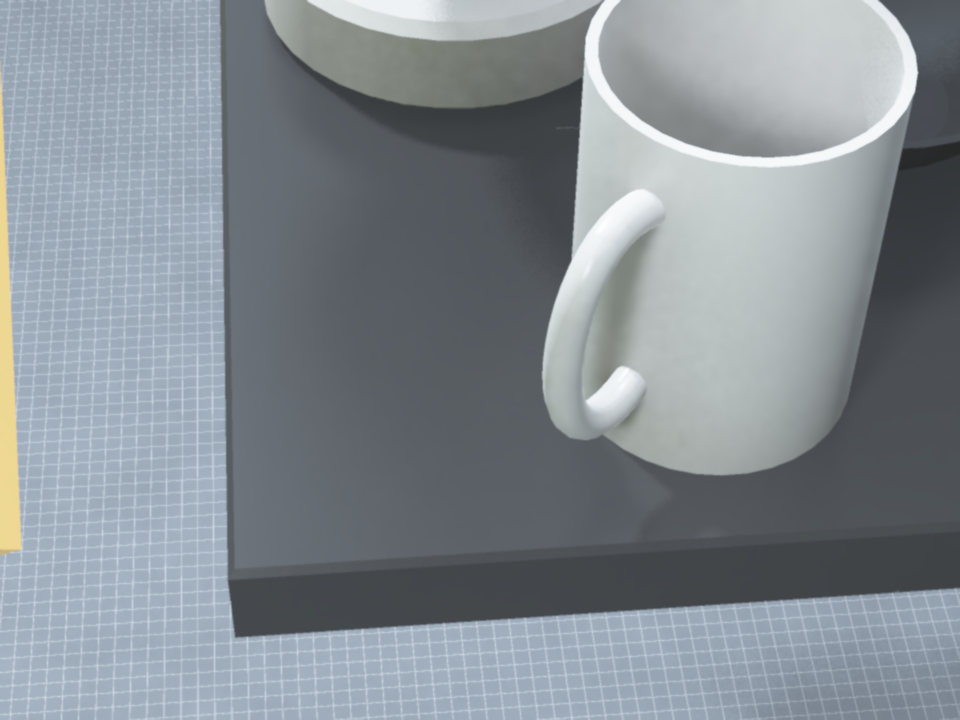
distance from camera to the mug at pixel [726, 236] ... 498 mm
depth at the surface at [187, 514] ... 1444 mm
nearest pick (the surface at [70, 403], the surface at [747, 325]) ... The surface at [747, 325]
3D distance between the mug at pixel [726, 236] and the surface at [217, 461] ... 1014 mm
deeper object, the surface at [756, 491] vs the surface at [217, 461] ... The surface at [217, 461]
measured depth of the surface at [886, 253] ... 622 mm
